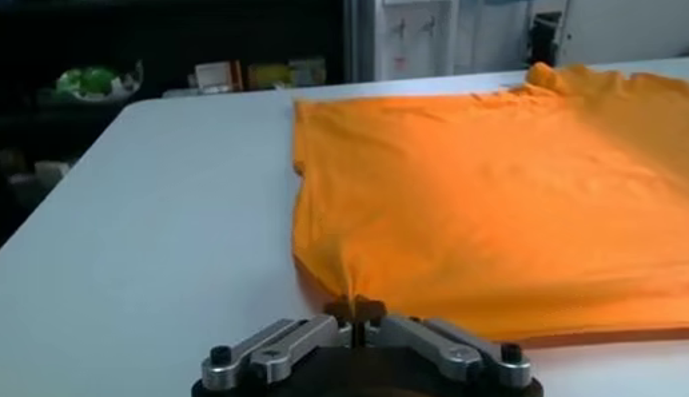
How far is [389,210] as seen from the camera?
1.186 feet

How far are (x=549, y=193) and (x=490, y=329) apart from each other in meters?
0.17

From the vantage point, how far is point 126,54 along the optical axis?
1753 mm

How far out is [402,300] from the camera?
27.5 cm

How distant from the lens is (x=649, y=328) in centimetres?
25.0

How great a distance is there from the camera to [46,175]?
1760 mm

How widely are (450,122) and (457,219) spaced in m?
0.20

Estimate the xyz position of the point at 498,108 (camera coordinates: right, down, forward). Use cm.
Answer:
(18.9, -11.0, 54.4)

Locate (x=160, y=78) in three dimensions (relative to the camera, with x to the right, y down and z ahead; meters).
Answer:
(-0.773, -0.504, 1.819)

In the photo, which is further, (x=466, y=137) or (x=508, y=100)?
(x=508, y=100)

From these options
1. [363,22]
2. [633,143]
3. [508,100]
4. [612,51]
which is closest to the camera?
[633,143]

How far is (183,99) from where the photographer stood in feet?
2.08

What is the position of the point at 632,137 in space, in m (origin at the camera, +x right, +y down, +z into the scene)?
(0.304, -0.065, 0.470)

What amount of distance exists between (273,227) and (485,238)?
0.535 feet

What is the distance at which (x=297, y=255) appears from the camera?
0.31 metres

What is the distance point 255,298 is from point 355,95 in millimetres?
407

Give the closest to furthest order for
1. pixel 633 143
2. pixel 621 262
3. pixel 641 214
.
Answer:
pixel 621 262
pixel 641 214
pixel 633 143

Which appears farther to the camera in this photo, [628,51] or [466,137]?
[628,51]

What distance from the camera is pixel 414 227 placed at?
34.0 centimetres

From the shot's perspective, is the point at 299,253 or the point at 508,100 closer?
the point at 299,253

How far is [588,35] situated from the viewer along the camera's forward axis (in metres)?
2.02

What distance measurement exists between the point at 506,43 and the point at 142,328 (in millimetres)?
2054

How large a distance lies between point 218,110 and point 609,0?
2045 mm
